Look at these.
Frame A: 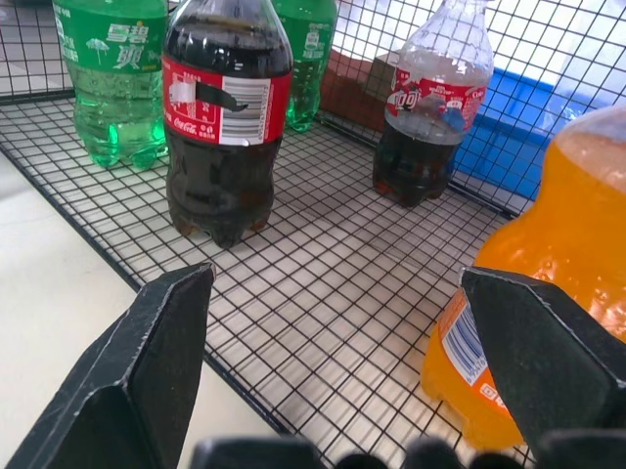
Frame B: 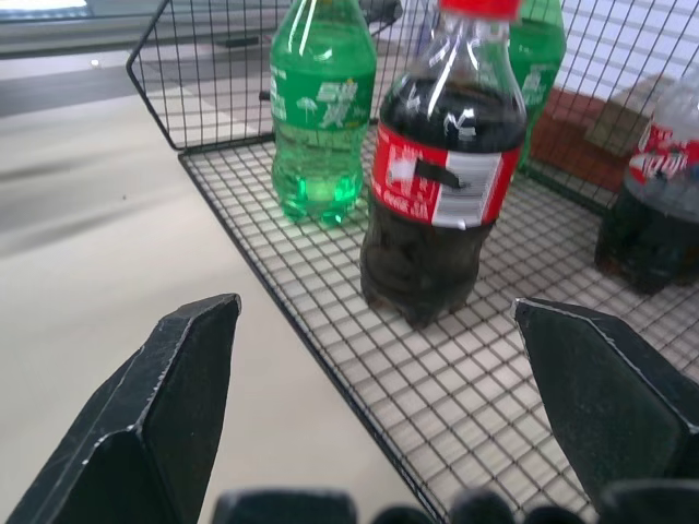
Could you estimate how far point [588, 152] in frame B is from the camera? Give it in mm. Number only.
362

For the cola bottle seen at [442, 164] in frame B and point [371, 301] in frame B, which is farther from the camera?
point [371, 301] in frame B

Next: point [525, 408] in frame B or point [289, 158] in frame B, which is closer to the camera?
point [525, 408] in frame B

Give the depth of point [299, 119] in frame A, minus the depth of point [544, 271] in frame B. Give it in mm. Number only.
95

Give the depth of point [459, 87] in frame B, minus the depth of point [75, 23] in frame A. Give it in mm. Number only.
-46

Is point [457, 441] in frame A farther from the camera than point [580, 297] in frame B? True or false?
False.

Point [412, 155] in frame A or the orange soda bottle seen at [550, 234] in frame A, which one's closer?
orange soda bottle seen at [550, 234] in frame A

